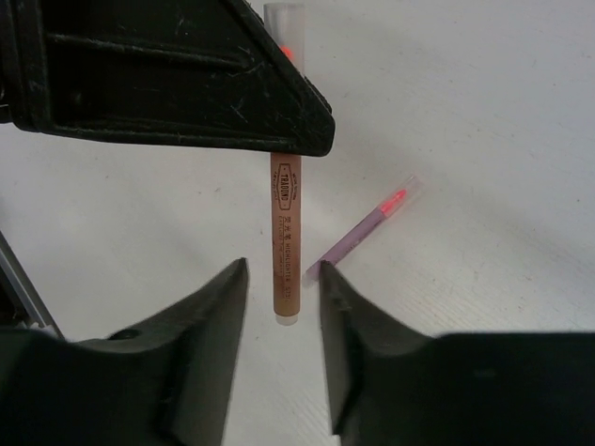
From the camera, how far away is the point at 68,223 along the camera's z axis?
1.310 feet

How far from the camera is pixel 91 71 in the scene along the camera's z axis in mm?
101

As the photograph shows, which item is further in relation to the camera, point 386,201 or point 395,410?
point 386,201

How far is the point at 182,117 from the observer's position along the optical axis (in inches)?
4.34

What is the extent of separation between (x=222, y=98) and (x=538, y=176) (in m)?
0.259

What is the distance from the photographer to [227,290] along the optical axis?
109mm

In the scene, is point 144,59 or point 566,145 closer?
point 144,59

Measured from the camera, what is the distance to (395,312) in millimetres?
269

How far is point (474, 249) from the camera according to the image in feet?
0.879

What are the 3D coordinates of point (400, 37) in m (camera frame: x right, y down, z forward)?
(0.099, -0.178, 0.352)

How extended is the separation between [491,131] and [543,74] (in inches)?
2.57

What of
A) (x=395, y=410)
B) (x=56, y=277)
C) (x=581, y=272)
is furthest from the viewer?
(x=56, y=277)

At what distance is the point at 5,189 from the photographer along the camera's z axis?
0.452 metres

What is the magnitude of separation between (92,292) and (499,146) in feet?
1.274

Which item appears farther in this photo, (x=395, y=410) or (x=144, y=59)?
(x=144, y=59)

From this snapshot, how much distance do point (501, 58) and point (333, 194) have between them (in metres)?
0.185

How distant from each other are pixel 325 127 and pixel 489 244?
20.3 centimetres

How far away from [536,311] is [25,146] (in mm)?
578

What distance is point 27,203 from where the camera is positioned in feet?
1.411

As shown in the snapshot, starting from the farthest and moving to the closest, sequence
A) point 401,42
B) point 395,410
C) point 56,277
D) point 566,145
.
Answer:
point 56,277 > point 401,42 > point 566,145 > point 395,410

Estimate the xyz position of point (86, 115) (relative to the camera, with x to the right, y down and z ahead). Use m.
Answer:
(-0.059, -0.030, 0.103)

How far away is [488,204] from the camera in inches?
10.87

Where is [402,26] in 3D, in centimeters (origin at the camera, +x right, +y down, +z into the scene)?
(10.2, -19.0, 35.6)
